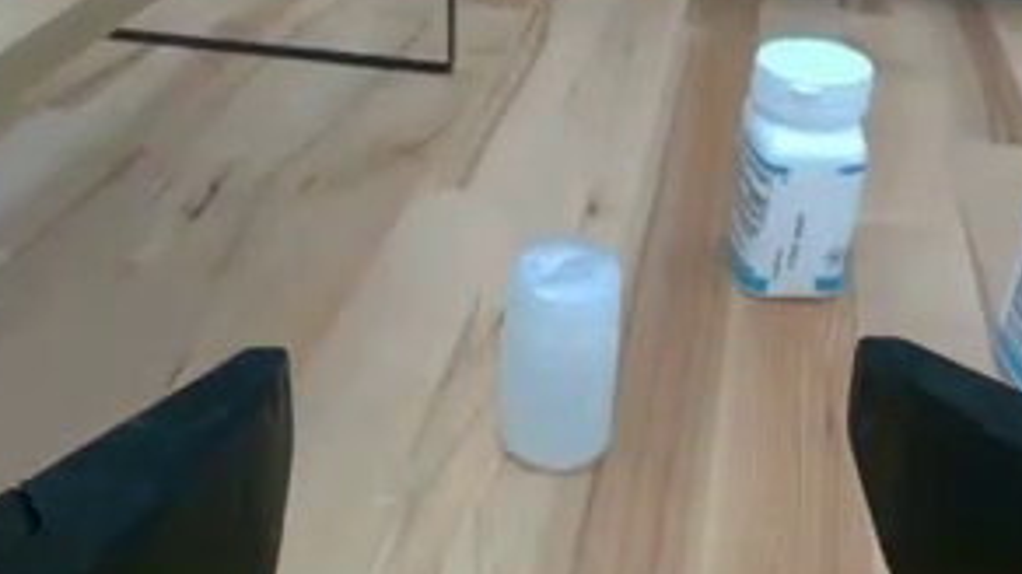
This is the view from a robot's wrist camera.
Q: The small pale bottle — how wide is it in reality?
A: 3.2 centimetres
